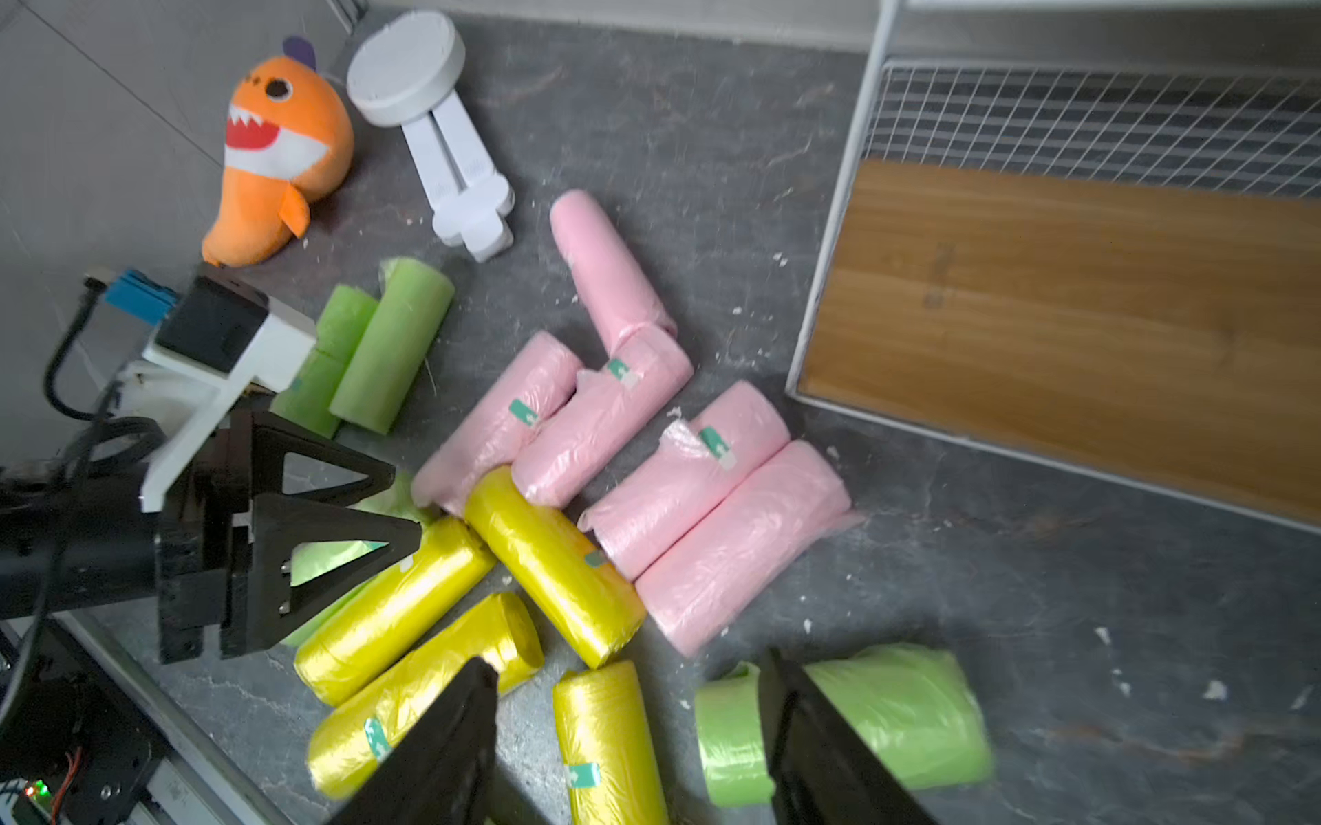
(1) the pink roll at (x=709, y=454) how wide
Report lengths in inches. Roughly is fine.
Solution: 2 in
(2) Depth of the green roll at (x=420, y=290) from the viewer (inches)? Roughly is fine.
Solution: 15 in
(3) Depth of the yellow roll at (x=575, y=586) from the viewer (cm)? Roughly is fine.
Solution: 27 cm
